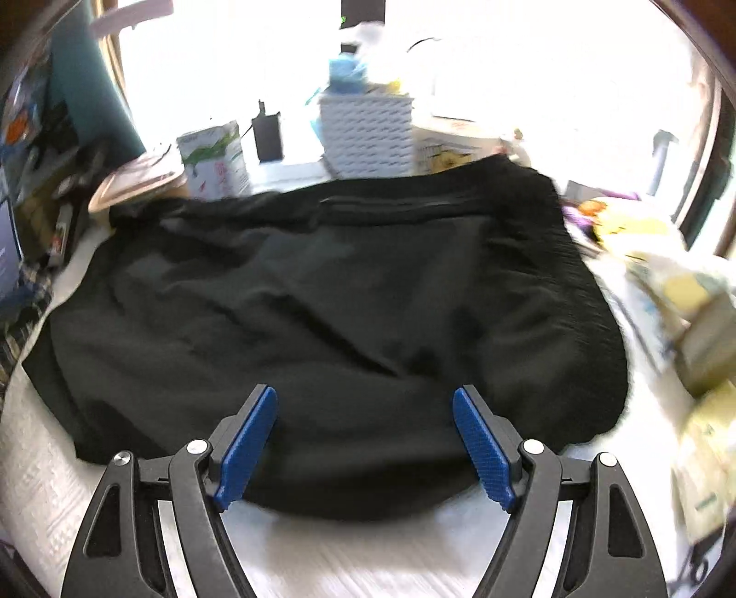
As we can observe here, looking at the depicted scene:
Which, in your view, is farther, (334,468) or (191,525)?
(334,468)

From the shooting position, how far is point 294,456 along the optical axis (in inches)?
4.35

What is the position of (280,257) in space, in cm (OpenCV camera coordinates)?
(-6.4, -4.3, 20.2)

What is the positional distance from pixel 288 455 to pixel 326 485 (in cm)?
2.2

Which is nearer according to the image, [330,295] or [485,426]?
[485,426]

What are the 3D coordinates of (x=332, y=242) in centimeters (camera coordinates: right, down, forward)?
(-2.5, -5.3, 20.3)

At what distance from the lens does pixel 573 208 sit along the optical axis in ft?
0.765

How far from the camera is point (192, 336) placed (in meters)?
0.166

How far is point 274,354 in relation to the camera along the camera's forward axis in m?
0.155

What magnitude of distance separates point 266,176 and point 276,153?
0.033 metres

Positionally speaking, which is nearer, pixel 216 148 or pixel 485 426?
pixel 485 426

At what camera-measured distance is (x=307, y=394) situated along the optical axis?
135 millimetres

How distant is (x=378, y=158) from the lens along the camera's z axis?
254mm

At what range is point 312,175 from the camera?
1.072ft

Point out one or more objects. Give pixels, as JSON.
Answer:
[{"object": "white textured bed cover", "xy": [37, 483]}]

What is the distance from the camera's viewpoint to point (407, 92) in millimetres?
204

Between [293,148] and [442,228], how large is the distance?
0.270m

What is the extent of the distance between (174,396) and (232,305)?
0.238 feet
